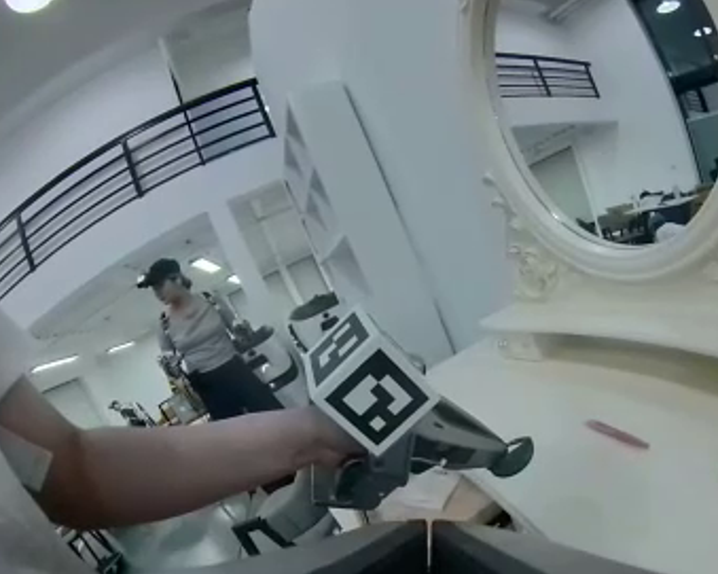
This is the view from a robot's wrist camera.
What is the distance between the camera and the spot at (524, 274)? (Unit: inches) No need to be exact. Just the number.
27
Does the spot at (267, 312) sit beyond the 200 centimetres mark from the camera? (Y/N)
Y
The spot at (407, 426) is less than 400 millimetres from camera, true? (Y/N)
Y
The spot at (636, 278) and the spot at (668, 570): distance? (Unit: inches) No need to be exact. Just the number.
18
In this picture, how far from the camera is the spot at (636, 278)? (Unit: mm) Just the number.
415
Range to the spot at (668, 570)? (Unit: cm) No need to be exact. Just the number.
11
